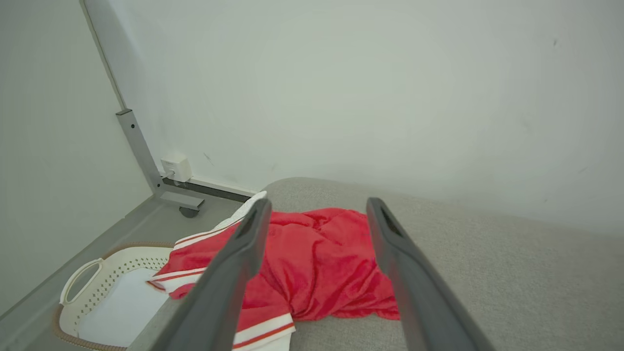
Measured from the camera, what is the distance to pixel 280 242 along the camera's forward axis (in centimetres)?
26.0

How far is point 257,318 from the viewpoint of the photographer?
0.667 feet

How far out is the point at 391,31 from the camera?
0.488 metres

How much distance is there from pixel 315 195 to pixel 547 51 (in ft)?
1.657

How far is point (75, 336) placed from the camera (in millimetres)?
434

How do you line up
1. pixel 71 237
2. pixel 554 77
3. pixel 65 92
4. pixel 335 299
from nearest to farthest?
pixel 335 299
pixel 554 77
pixel 65 92
pixel 71 237

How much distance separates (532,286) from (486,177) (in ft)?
1.275

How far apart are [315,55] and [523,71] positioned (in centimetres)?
42.2

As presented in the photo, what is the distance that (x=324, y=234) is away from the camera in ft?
0.899

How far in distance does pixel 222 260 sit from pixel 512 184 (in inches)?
27.82

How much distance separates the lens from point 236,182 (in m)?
0.860

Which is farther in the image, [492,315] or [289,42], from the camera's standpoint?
[289,42]

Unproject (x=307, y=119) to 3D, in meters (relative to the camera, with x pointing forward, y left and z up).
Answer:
(0.646, 0.005, 0.137)

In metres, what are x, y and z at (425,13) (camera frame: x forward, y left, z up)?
(0.455, -0.224, 0.303)

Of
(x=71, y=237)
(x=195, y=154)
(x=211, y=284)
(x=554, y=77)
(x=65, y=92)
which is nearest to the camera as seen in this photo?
(x=211, y=284)

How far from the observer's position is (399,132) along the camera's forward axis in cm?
58.6

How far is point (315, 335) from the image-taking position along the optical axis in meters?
0.216

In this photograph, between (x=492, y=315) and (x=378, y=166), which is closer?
(x=492, y=315)

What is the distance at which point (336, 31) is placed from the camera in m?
0.519

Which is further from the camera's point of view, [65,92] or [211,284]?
[65,92]

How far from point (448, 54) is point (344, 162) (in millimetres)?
346

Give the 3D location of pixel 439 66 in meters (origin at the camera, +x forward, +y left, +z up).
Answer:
(0.490, -0.269, 0.216)

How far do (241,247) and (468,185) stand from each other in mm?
670
